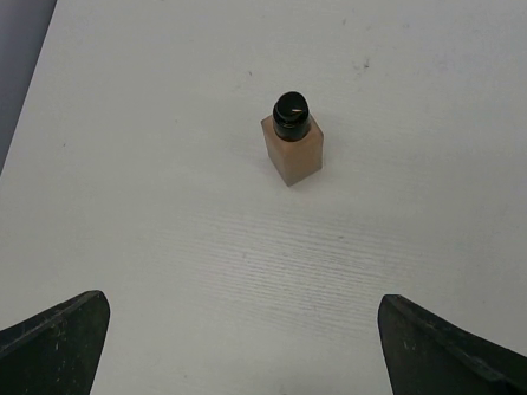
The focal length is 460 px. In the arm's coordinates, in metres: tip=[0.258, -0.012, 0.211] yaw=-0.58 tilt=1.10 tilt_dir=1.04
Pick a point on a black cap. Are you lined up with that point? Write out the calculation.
Black cap: at (291, 112)
Going straight down, the gripper lands at: (275, 330)
Gap right in the image: about 0.014 m
Gap up in the image: about 0.121 m
Image right, in the arm's axes = (cos(yaw), sin(yaw)) = (cos(-0.58), sin(-0.58)) = (0.836, -0.548)
Image up, in the arm's axes = (-sin(yaw), cos(yaw)) = (0.548, 0.836)
Move = gap right * image right + gap up * image up = 0.014 * (0.836, -0.548) + 0.121 * (0.548, 0.836) = (0.078, 0.093) m
Goal = tip + move = (0.258, -0.012) + (0.078, 0.093) = (0.336, 0.081) m
Length of the move = sqrt(0.078^2 + 0.093^2) = 0.121 m
Lined up (within 0.02 m)? 0.121 >= 0.02, so no
